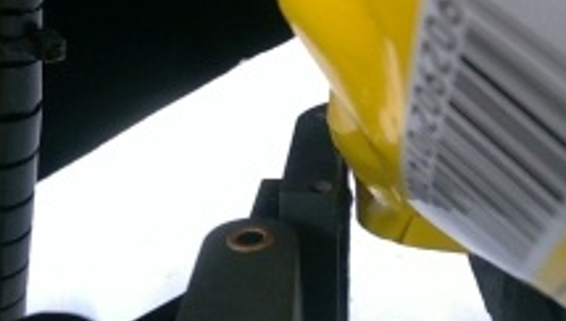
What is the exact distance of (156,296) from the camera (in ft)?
0.914

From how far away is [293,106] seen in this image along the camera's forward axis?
1.090ft

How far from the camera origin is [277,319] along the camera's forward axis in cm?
6.2

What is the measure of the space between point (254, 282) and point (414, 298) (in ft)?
0.579

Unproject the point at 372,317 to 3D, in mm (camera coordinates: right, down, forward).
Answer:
(37, 63, 232)

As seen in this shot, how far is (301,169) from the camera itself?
0.087m

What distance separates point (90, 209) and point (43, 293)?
0.165 feet

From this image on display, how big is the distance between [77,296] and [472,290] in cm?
18.8

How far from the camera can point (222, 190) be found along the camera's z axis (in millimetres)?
308

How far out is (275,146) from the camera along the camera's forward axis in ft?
1.040

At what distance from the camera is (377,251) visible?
25.0 centimetres

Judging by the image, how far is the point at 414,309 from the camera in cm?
22.7

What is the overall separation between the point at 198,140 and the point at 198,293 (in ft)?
0.913

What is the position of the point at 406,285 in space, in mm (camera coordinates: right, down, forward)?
(51, 51, 235)

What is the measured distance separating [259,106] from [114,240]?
4.22 inches

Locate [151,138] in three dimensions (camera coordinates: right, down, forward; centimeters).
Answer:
(-7.8, -1.4, 35.8)

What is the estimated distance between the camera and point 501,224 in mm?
71
